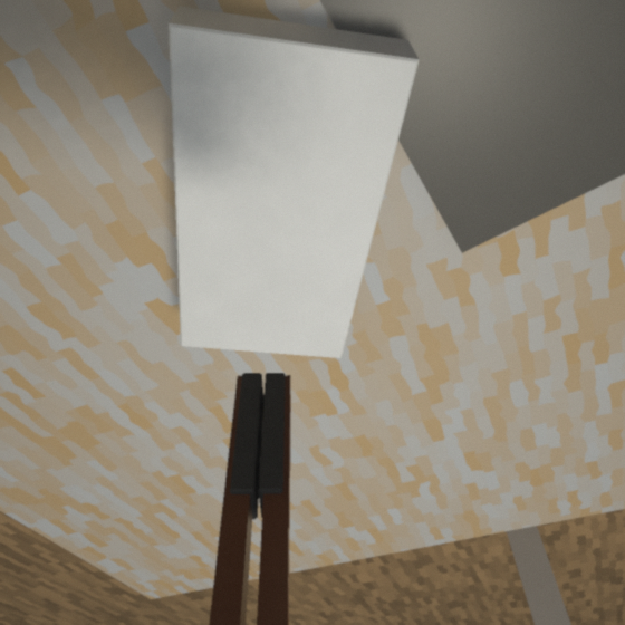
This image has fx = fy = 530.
(1) What is the distance between the camera and the box at (278, 175) in cm? Number only.
Solution: 21.3
(2) Find the depth of the spot at (130, 605). (Unit: cm) Number only.
Solution: 240.6
(3) Checking: how far is the spot at (238, 88) from my camera right now in cm? Number only.
Solution: 18.9
